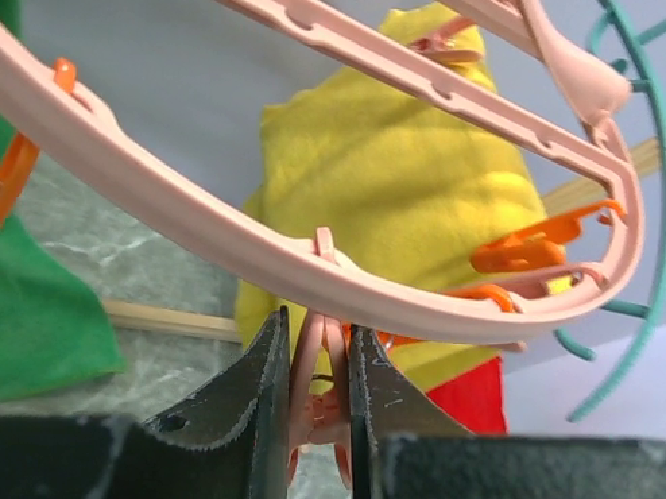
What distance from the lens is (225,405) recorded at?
3.33 inches

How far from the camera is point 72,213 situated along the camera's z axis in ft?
1.730

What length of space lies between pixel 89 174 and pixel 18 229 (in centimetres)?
42.2

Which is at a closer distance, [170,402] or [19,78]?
[19,78]

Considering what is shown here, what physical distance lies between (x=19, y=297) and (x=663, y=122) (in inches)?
18.35

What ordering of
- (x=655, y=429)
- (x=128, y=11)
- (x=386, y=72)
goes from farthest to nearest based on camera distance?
1. (x=655, y=429)
2. (x=128, y=11)
3. (x=386, y=72)

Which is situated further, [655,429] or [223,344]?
[655,429]

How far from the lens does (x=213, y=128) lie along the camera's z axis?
604 millimetres

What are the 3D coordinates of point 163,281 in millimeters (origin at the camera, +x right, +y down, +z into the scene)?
(-182, 34, 573)

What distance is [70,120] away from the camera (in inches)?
3.93

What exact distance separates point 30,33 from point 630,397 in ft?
3.273

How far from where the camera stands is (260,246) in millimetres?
110

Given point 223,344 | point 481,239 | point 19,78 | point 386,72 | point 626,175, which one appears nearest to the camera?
point 19,78

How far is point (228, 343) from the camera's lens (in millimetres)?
603

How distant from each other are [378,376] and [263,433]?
3.2cm

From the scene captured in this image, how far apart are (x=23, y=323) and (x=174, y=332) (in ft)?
0.522

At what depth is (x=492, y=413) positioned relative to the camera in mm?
881

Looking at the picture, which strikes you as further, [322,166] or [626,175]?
[322,166]

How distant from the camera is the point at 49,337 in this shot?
1.414ft

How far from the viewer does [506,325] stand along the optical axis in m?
0.143

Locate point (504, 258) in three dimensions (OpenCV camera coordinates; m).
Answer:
(0.093, 0.005, 0.284)

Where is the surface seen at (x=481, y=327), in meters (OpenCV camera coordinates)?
(0.040, 0.021, 0.139)

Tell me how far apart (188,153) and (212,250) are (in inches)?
21.77
